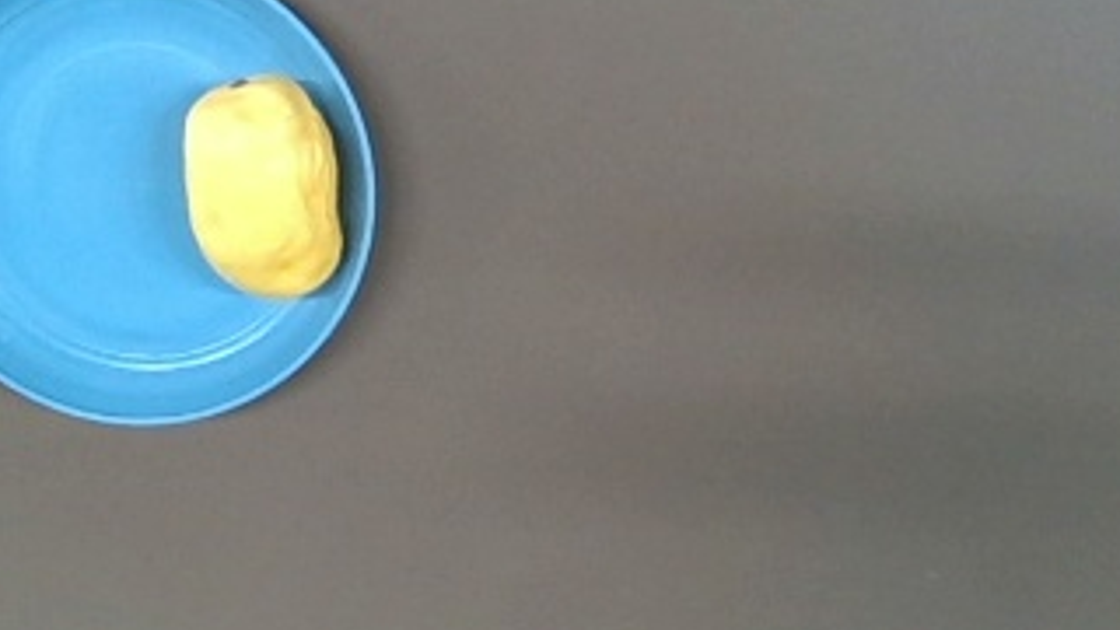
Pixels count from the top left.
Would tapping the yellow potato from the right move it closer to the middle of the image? No
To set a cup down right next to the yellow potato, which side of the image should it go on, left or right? Left
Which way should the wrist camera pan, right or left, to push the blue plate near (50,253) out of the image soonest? Right
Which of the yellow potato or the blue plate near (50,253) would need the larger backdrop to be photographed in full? The blue plate
